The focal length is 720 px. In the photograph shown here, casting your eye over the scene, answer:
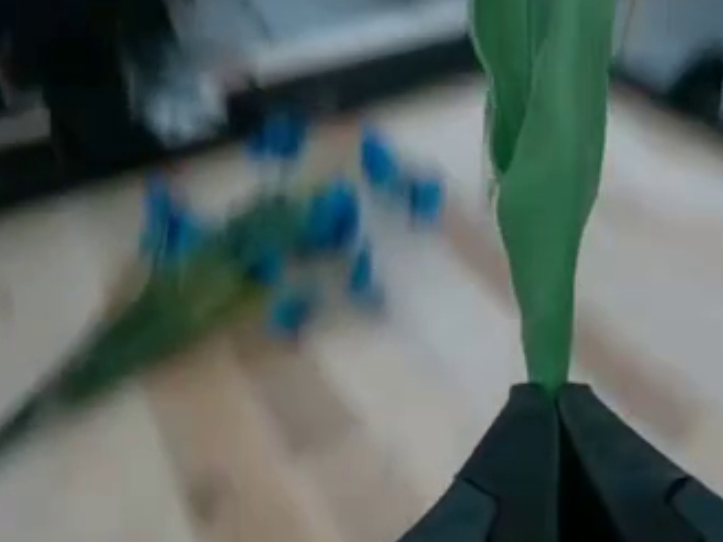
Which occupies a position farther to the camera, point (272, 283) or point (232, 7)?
point (232, 7)

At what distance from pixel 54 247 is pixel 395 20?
393 mm

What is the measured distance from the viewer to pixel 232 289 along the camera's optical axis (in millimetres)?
398

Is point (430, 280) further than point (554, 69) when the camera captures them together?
Yes

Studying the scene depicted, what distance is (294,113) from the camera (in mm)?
575

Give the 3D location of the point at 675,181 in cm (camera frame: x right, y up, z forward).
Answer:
(20.9, 6.0, 44.9)

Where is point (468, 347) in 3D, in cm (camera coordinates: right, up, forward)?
(5.4, -3.8, 35.3)

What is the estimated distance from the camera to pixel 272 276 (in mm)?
409

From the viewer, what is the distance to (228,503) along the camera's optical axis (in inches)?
11.88

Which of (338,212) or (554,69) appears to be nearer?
(554,69)

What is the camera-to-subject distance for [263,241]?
407 mm

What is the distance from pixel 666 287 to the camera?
0.37 meters

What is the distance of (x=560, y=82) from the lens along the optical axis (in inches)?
4.48

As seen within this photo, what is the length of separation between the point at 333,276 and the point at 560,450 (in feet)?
1.10

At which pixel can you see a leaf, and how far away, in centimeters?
(538, 347), 11.1 centimeters

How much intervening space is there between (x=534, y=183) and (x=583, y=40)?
25 mm

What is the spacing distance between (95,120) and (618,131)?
364 mm

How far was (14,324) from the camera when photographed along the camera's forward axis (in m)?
0.42
